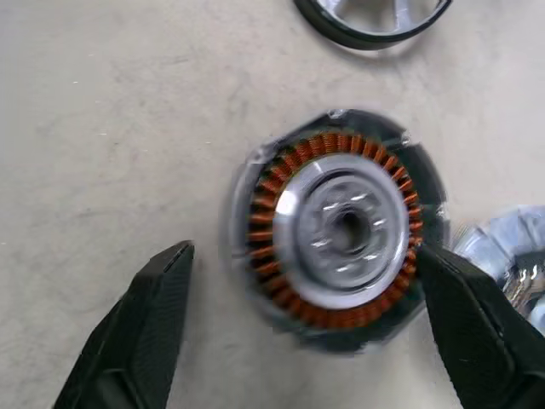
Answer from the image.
- depth order the surface at (274,17) vs the surface at (55,372) - farther: The surface at (274,17).
- point-to-point distance the surface at (179,204)–the surface at (48,360): 6.1 centimeters.
- range to the surface at (179,204): 11.9 centimeters.
- more remote of the surface at (128,359) and the surface at (210,366): The surface at (210,366).
- the surface at (48,360) camera depth: 9.9 centimeters.
- measured depth of the surface at (89,88): 11.3 centimeters.
